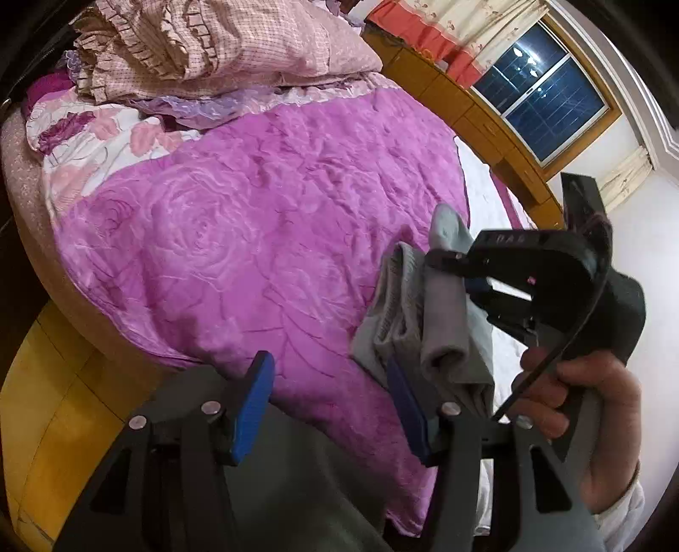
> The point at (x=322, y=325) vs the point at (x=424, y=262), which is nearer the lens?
the point at (x=322, y=325)
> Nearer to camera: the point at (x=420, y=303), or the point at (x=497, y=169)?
the point at (x=420, y=303)
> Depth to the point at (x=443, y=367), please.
16.1 centimeters
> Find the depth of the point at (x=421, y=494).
14.8 centimeters
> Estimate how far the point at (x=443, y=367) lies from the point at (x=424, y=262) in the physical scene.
9.9 centimeters
